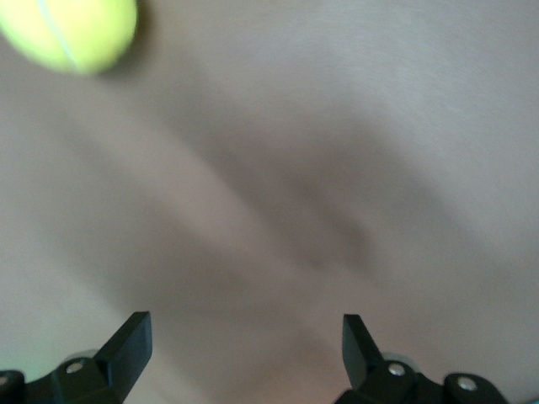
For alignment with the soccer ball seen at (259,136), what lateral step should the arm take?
Not in frame.
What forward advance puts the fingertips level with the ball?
Around 1.8 cm.
